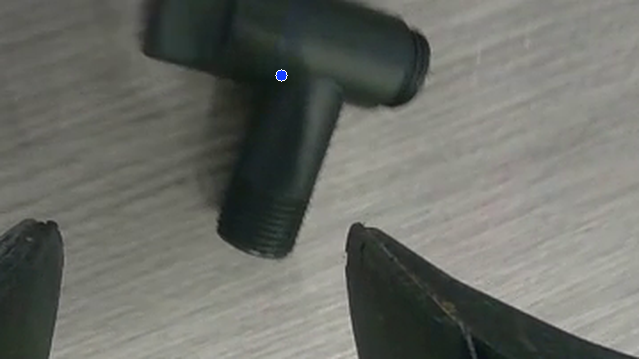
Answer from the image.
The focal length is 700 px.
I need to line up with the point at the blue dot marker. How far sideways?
Right 1.7 centimeters.

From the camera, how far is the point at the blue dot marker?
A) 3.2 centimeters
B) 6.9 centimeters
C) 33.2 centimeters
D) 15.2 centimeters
D

